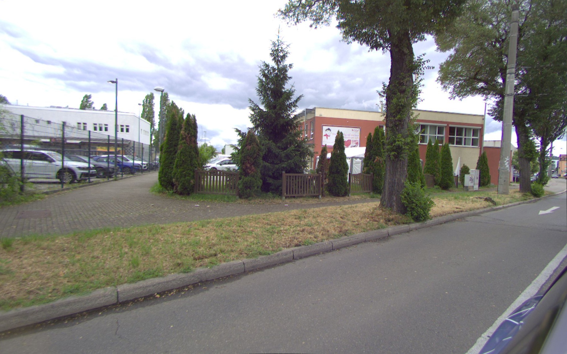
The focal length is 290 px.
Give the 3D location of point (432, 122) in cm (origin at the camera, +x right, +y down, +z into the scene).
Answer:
(1496, -477, 2865)

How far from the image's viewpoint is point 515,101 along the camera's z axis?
17.5 metres

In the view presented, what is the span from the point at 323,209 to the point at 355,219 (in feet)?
4.35

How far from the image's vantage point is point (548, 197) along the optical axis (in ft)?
63.8

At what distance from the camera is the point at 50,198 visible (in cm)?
1005

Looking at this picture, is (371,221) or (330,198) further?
(330,198)

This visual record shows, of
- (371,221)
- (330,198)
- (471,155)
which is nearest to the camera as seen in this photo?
(371,221)

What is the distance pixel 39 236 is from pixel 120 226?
137 cm

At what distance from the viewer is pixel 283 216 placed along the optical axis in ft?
24.4

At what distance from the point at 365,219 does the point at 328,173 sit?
6204mm

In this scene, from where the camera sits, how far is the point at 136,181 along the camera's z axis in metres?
17.8

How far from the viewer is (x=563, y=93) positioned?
18519mm

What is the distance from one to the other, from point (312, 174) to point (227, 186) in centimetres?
413

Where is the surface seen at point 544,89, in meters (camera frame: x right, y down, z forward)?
(16.56, -5.07, 18.37)

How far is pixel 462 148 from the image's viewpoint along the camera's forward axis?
96.5ft

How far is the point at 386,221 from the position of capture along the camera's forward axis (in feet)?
24.9

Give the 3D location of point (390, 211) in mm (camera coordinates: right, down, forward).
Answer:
(3117, 1046, 8273)

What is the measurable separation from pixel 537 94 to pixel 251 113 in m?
18.6

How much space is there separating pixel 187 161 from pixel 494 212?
40.7 feet

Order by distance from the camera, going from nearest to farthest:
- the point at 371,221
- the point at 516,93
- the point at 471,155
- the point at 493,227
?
the point at 371,221, the point at 493,227, the point at 516,93, the point at 471,155

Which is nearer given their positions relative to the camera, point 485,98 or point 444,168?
point 444,168

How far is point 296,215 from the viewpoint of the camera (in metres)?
7.85

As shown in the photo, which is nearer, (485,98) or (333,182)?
(333,182)
